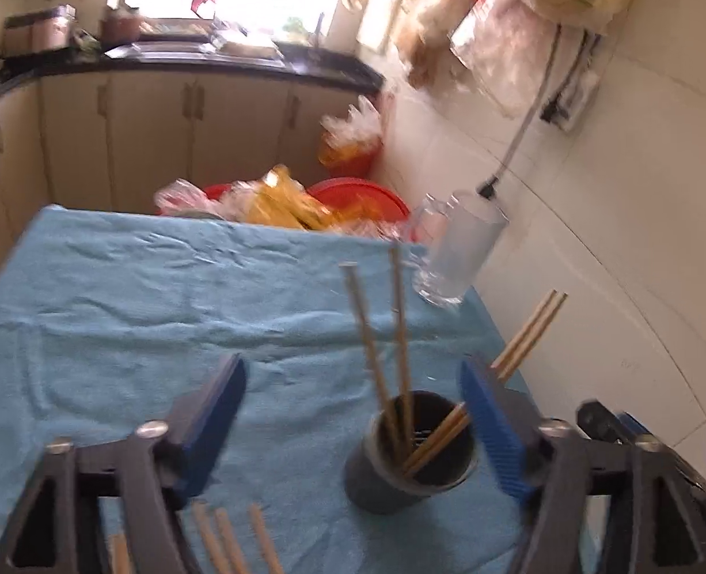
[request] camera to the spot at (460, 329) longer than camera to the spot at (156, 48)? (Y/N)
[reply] N
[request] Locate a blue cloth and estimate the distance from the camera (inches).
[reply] (127, 317), 12.9 in
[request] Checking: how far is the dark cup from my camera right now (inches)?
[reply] Roughly 9.9 in
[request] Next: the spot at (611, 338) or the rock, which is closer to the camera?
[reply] Rock not found
